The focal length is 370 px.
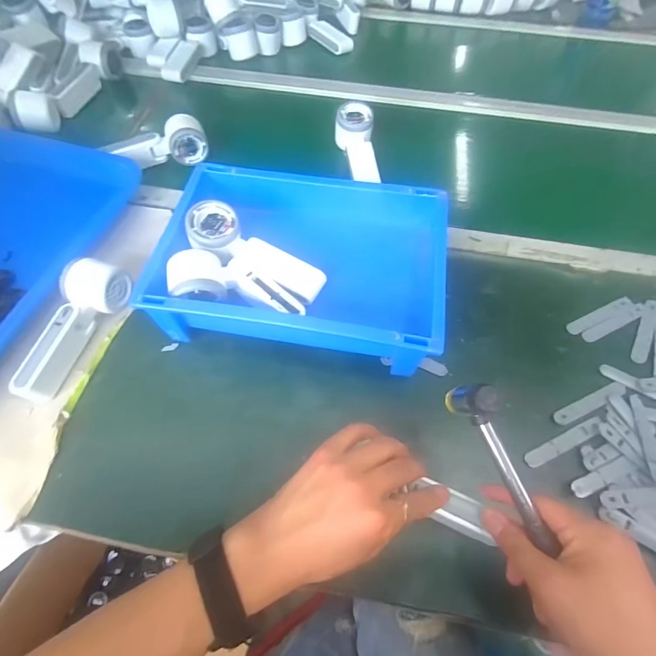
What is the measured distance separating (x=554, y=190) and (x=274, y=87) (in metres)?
0.761

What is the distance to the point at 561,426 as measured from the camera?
15.27 inches

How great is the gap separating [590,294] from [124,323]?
1.888 feet

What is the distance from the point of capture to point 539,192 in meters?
1.016

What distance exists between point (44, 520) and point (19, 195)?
46.6 centimetres

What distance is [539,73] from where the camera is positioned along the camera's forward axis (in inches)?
39.80

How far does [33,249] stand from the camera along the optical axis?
517mm

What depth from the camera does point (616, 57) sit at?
953 millimetres

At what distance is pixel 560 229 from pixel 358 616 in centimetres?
102.5

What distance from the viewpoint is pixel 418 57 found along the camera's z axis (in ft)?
3.162

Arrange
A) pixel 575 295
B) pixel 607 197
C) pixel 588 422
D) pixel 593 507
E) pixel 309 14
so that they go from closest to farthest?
1. pixel 593 507
2. pixel 588 422
3. pixel 575 295
4. pixel 309 14
5. pixel 607 197

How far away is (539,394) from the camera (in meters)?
0.408

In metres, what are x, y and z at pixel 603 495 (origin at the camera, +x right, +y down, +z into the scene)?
(0.256, 0.156, 0.348)

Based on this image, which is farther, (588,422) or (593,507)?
(588,422)

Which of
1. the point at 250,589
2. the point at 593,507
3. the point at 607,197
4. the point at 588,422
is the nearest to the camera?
the point at 250,589

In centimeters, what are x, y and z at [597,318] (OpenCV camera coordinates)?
(32.5, -1.1, 45.1)

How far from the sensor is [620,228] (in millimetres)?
938

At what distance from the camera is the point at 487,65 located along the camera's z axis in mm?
984

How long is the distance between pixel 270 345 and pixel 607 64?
3.894ft

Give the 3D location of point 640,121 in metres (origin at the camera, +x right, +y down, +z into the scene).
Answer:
(0.570, -0.377, 0.683)

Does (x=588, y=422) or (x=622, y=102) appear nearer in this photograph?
(x=588, y=422)

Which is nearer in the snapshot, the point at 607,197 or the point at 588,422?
the point at 588,422

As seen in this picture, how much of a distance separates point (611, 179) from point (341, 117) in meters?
0.748
